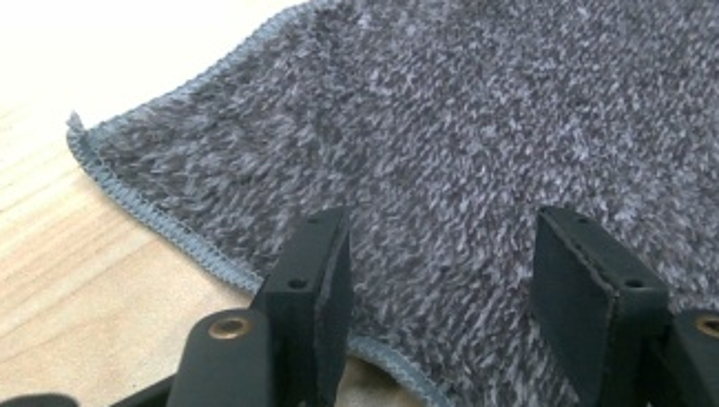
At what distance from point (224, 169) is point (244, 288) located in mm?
37

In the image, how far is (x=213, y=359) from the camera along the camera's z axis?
60 mm

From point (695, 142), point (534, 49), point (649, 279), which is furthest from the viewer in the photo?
point (534, 49)

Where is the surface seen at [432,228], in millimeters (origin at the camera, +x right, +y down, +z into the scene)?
(19, 7, 123)

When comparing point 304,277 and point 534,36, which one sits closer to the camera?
point 304,277

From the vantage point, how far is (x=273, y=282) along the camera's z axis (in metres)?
0.07

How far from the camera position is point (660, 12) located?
176 mm

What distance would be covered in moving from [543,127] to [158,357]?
121mm

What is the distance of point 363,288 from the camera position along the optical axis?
0.348 ft

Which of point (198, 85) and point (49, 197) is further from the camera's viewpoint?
point (198, 85)

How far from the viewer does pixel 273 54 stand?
0.16 m

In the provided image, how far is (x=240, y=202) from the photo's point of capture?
0.13 m

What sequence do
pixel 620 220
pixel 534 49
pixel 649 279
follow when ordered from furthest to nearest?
pixel 534 49 → pixel 620 220 → pixel 649 279

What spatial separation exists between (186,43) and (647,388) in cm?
16.0

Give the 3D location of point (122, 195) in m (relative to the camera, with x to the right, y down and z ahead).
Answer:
(-0.061, -0.002, 0.128)

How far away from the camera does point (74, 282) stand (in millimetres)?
115

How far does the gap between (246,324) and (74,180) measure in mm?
90

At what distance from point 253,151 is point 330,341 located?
0.07 metres

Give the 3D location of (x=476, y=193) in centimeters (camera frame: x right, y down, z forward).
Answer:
(3.2, -0.3, 12.9)

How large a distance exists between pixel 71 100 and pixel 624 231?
0.16 m

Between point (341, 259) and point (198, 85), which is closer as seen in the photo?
point (341, 259)

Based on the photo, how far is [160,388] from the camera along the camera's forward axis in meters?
0.07

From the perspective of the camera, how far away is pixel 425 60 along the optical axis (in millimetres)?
160
